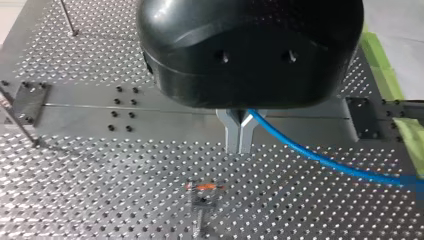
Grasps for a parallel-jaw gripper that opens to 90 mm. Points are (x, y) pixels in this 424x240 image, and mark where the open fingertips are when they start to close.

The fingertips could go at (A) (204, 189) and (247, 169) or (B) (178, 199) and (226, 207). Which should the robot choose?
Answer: B

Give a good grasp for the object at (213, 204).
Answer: [[180, 201], [226, 206]]

